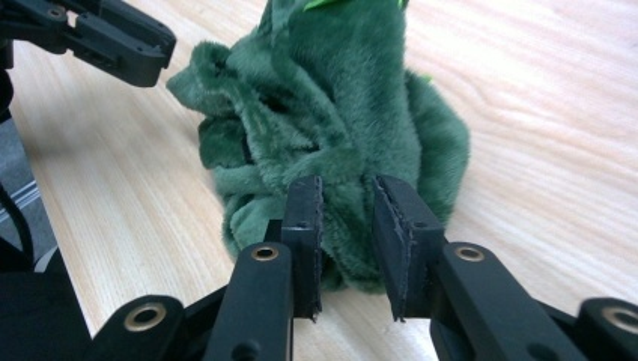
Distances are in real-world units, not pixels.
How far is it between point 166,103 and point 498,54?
9.80 inches

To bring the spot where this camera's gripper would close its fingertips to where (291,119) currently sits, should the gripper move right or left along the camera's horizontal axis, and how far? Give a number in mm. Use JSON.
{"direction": "left", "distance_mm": 20}

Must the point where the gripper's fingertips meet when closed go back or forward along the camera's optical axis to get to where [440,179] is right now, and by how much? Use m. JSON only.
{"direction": "forward", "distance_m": 0.029}

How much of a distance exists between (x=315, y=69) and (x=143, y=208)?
14.3 centimetres

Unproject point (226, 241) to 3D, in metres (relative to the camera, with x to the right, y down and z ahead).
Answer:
(-0.047, 0.031, 0.167)

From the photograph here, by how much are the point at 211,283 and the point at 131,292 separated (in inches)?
1.79

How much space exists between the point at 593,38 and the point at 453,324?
0.816ft

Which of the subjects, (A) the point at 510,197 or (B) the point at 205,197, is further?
(B) the point at 205,197

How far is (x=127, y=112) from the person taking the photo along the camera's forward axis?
0.863ft

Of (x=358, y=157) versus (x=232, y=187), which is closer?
(x=358, y=157)

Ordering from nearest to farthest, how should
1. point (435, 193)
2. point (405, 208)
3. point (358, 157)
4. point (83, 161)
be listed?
point (405, 208)
point (358, 157)
point (435, 193)
point (83, 161)

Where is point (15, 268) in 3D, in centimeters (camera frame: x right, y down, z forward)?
(-36.6, 10.7, 39.3)

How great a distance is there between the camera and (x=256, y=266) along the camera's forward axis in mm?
64

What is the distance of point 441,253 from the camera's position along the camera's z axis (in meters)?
0.07

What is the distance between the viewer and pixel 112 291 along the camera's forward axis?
0.17 metres

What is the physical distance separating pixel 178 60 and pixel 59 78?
0.418ft

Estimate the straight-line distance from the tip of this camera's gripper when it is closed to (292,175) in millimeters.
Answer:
20

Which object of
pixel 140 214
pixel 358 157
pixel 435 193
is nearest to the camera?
pixel 358 157

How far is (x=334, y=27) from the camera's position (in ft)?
0.42

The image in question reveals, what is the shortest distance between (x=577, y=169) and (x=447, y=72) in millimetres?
98

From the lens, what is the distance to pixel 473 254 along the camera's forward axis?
0.07 meters

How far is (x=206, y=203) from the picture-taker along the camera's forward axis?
19.7 centimetres

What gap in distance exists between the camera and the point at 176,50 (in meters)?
0.30

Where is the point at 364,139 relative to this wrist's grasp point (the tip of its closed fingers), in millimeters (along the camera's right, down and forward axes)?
(9, -23, 16)

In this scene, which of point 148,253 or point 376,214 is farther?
point 148,253

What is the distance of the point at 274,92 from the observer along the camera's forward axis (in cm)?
14.3

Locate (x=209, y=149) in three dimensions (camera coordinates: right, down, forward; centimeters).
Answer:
(-5.7, -1.6, 17.3)
